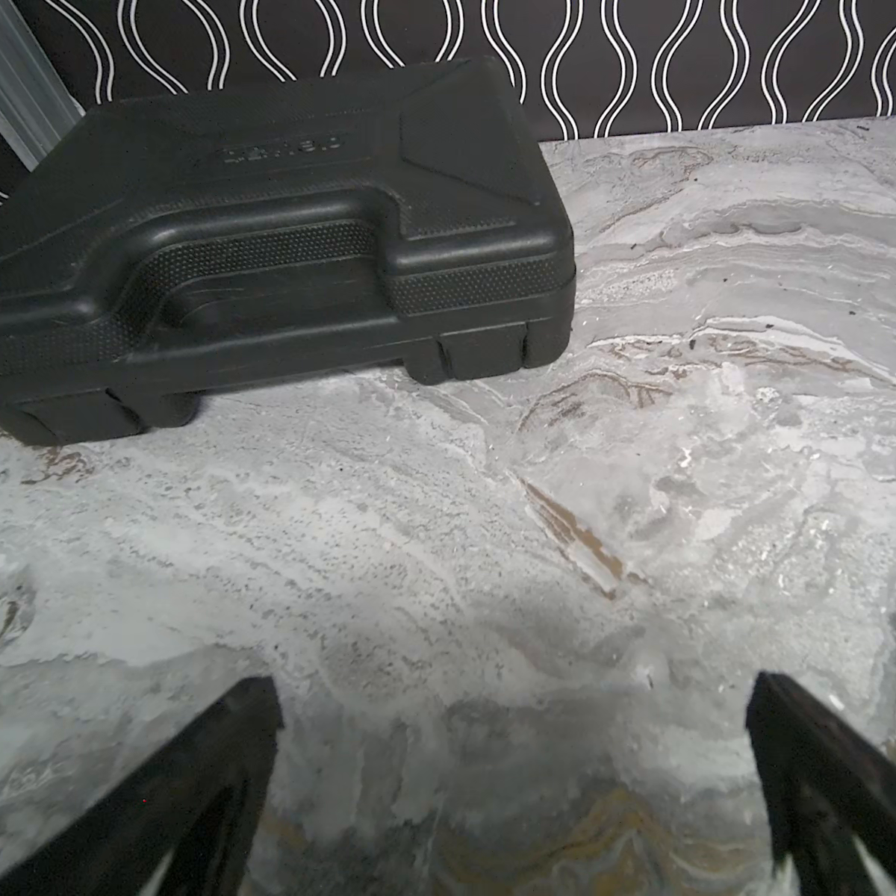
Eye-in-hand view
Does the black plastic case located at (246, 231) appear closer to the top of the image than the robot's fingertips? Yes.
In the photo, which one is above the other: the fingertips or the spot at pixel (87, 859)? The fingertips.
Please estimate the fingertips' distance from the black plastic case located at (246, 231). 19.0 centimetres.
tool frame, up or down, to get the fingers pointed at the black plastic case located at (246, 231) Up.
